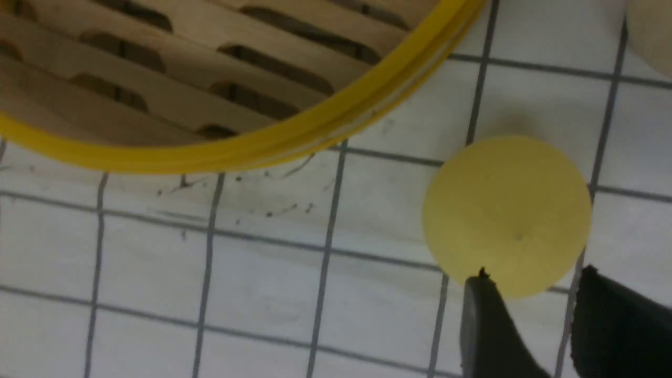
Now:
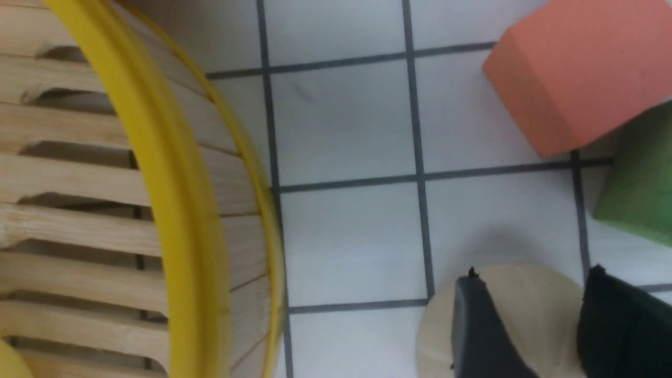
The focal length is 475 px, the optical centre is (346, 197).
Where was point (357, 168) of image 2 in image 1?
out of view
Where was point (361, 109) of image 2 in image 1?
out of view
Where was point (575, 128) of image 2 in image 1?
out of view
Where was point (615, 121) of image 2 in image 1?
out of view
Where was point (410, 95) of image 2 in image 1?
out of view
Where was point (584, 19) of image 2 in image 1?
out of view
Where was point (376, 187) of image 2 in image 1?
out of view
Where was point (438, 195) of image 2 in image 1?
out of view
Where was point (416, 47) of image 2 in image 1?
out of view
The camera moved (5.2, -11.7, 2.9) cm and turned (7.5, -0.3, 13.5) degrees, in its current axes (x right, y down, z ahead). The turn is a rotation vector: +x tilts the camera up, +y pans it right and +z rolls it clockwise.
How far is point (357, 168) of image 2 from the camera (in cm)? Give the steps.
In image 1: out of view, so can't triangulate
Estimated depth ≈ 16.4 cm
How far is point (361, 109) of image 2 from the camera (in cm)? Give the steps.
In image 1: out of view, so can't triangulate
Estimated depth ≈ 16.4 cm
